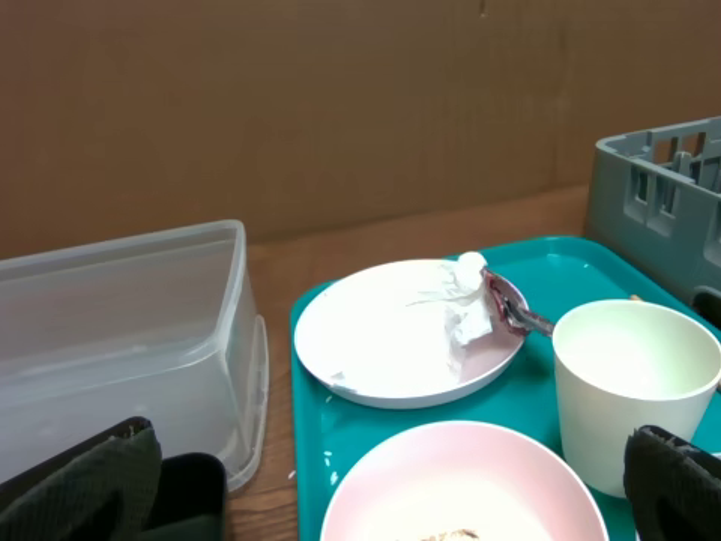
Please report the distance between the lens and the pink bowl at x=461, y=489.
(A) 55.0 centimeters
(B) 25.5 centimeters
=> (B) 25.5 centimeters
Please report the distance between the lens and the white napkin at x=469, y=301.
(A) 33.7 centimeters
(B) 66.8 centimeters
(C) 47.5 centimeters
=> (A) 33.7 centimeters
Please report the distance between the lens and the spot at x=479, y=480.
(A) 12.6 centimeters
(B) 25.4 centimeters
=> (B) 25.4 centimeters
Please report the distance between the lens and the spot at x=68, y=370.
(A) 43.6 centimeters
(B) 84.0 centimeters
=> (A) 43.6 centimeters
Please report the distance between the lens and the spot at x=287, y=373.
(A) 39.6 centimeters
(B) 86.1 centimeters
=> (A) 39.6 centimeters
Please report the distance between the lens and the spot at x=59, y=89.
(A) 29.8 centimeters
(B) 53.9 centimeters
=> (B) 53.9 centimeters
